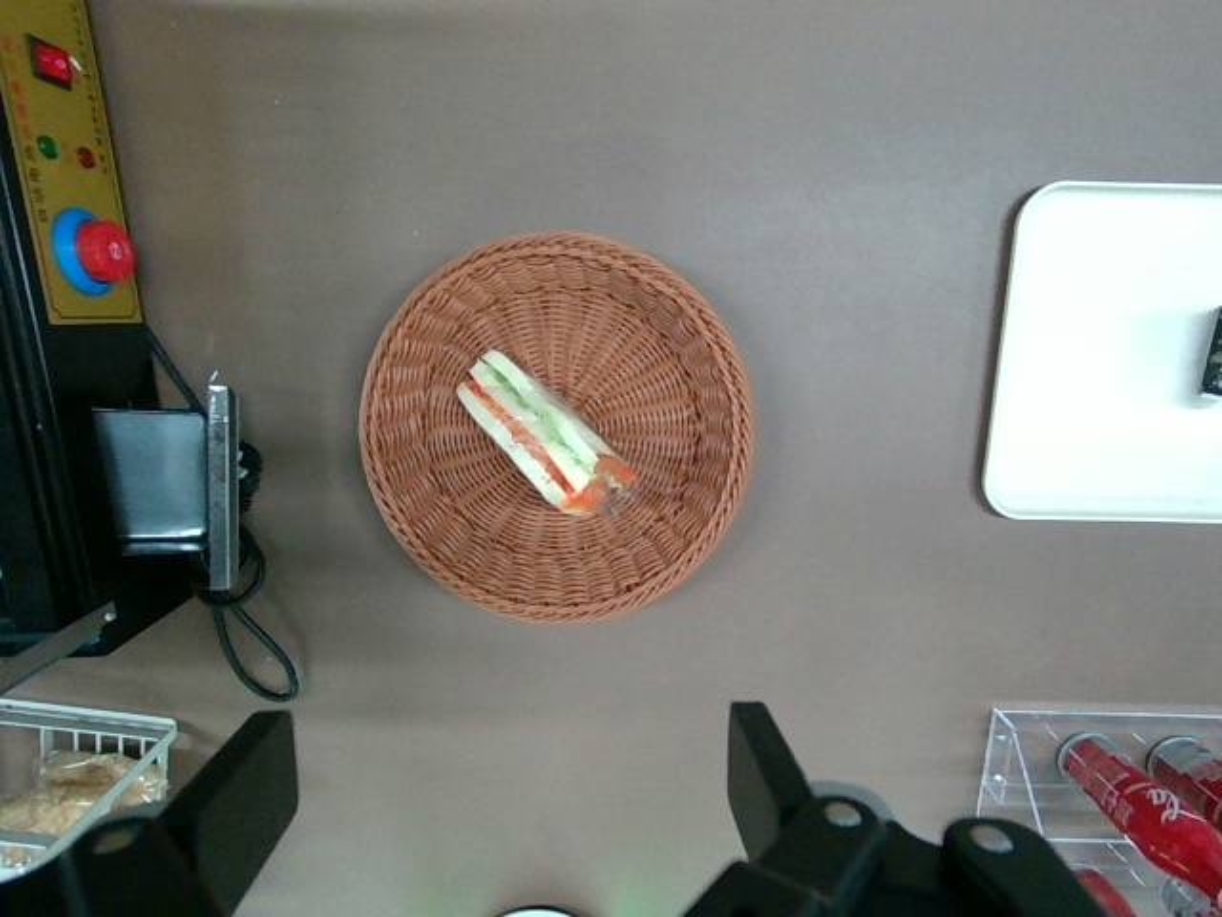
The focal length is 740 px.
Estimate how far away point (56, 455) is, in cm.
47.7
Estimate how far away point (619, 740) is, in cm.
66.6
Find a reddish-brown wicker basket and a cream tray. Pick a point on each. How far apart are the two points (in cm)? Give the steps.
Reddish-brown wicker basket: at (430, 516), depth ≈ 58.6 cm
Cream tray: at (1089, 383), depth ≈ 59.2 cm
Gap across the image ≈ 53.8 cm
Depth gap = 59.2 − 58.6 = 0.6 cm
Distance = √(gap across the image² + depth gap²) = √(53.8² + 0.6²) = 53.8 cm
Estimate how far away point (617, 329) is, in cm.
57.4
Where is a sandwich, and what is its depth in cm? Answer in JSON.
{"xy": [545, 436], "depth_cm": 50.3}
